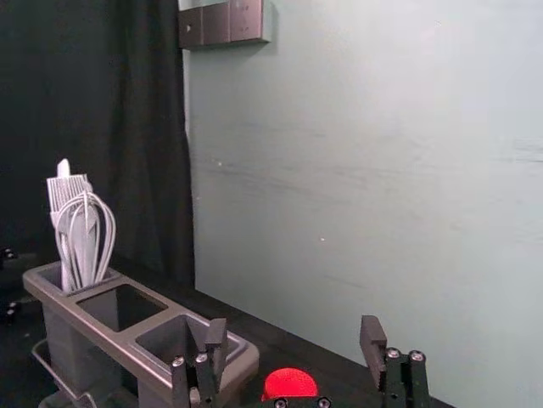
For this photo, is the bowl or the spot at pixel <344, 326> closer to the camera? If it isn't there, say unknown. unknown
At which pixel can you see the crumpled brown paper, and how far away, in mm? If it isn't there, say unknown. unknown
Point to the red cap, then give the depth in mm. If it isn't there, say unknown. <290, 383>, 178 millimetres
